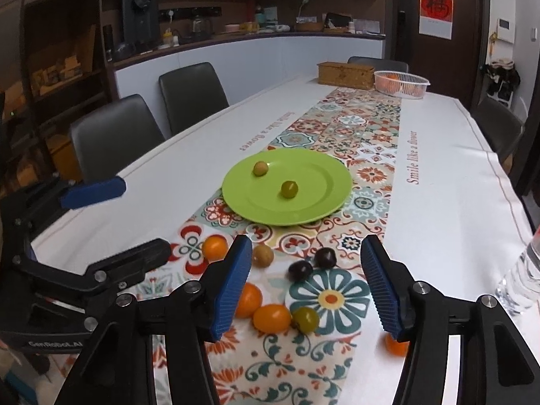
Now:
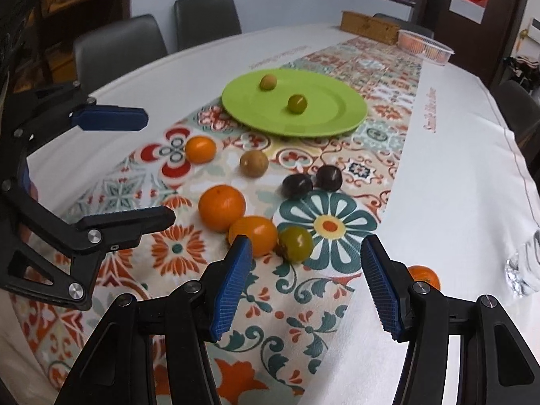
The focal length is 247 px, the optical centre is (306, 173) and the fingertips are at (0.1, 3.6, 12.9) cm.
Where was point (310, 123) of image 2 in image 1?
[303, 207]
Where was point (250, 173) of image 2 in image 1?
[260, 265]
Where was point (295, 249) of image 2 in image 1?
[305, 325]
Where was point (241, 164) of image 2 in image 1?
[252, 259]
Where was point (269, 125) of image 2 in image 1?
[268, 217]
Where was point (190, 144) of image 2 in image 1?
[205, 244]
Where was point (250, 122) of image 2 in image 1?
[251, 217]
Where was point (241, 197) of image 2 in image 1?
[258, 290]
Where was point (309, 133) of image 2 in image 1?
[303, 220]
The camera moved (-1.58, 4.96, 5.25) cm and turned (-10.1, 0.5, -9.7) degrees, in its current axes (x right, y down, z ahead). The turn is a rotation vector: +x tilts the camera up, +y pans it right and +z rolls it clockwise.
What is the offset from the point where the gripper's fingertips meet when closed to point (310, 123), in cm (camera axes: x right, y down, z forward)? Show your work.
In image 1: (303, 207)
Lens distortion: small
Without the rotation = (303, 207) rotated by (10.1, -0.5, 9.7) degrees = (299, 162)
Shift in y = 162 − 123 = 39 px
Pixels from centre = 162 − 173 = -11 px
Depth = (focal length × move down − pixels from centre × move ahead) ÷ shift = (247 × 4.96 − (-11) × 5.25) ÷ 39 = (1225.12 − (-57.75)) ÷ 39 = 1282.87 ÷ 39 = 32.9 cm
Right of the camera = (x − centre x) × depth ÷ focal length = (310 − 306) × 32.9 ÷ 247 = 0.5 cm
Down from the camera = (y − centre y) × depth ÷ focal length = (123 − 173) × 32.9 ÷ 247 = -6.7 cm
Offset = (right, down, depth) − fingertips = (0.5, -6.7, 32.9) − (0.1, 3.6, 12.9) = (0.4, -10.3, 20.0) cm
Between the fingers? no
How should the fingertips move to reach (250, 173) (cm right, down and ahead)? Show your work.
In image 1: (260, 265)
Lens distortion: too large to triangulate
Depth ≈ 24.3 cm
Right of the camera ≈ -5.7 cm
Down from the camera ≈ 0.1 cm
Offset = (right, down, depth) − fingertips = (-5.7, 0.1, 24.3) − (0.1, 3.6, 12.9) = (-5.8, -3.5, 11.4) cm
Between the fingers? no
